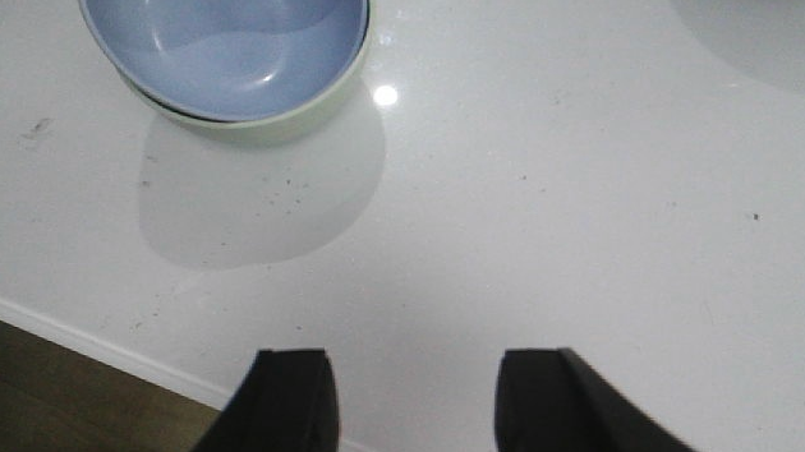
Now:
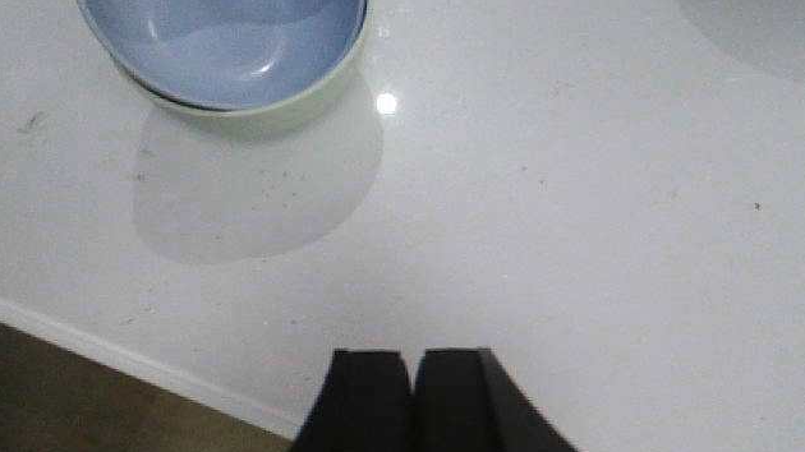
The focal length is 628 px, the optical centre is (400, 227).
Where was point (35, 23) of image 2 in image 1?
[40, 28]
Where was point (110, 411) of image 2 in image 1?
[114, 397]
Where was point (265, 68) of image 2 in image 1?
[268, 77]
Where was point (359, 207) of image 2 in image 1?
[361, 215]
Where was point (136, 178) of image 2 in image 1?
[141, 184]
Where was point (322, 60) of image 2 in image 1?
[325, 71]
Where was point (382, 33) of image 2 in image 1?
[384, 41]
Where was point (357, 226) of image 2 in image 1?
[358, 234]
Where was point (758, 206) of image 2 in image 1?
[756, 216]
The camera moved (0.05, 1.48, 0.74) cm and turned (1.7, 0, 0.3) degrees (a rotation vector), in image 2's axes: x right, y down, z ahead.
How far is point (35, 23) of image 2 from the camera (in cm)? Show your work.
Same point in image 1: (40, 28)
Lens distortion: small
Corrected for the turn = (40, 28) rotated by (-1.7, 0, -0.3) degrees = (42, 50)
Shift in y = 50 - 23 = 27 px
Pixels from centre = 50 - 227 = -177 px
Depth = (focal length * move down - pixels from centre * move ahead) / shift = (628 * 1.48 - (-177) * 0.74) / 27 = (929.44 - (-130.98)) / 27 = 1060.42 / 27 = 39.3 cm
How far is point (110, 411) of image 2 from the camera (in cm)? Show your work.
Same point in image 1: (114, 397)
Lens distortion: small
Corrected for the turn = (114, 397) rotated by (-1.7, 0, -0.3) degrees = (112, 419)
Shift in y = 419 - 411 = 8 px, too small to triangulate
Estimated depth ~ 100.9 cm
